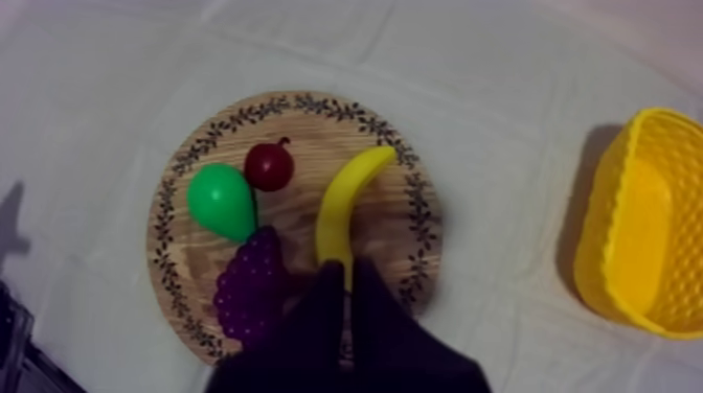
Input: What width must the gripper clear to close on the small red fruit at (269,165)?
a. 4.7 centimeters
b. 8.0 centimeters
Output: a.
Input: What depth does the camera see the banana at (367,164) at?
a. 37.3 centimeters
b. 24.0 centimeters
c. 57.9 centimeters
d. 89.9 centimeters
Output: a.
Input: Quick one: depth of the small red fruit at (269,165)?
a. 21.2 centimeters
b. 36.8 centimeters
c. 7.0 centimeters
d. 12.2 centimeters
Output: b.
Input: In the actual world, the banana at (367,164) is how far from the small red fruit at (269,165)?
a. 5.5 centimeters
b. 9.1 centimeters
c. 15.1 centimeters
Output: b.
